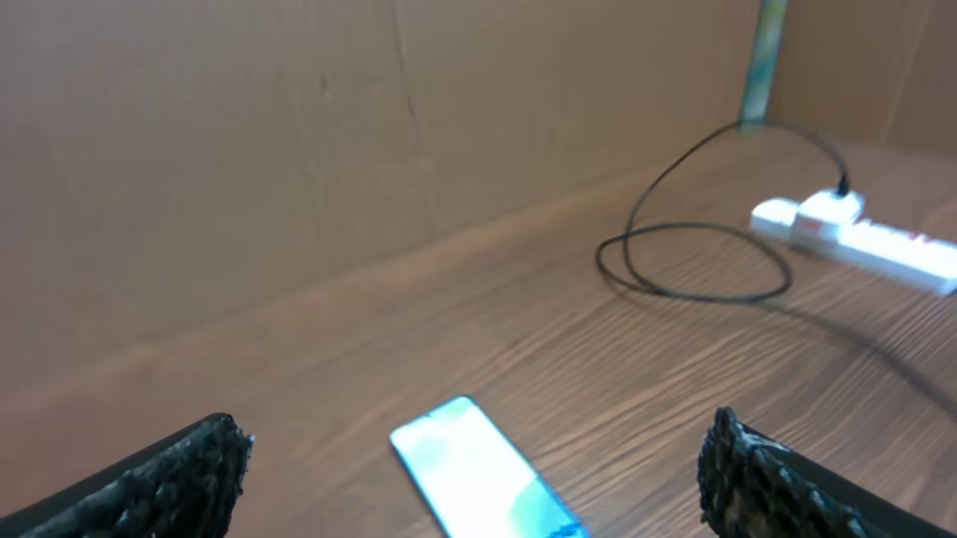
Question: distance camera the phone
In cm, please. Reply in plain English.
Answer: Roughly 34.4 centimetres from the viewpoint.

Question: What is the lateral distance, with direction, from the gripper tips to the phone (cm)? Reply in plain English.
Answer: Just about 0.5 centimetres right.

Question: End effector frame, image vertical: up or down toward the phone? Reply in plain English.
Answer: Nudge it down.

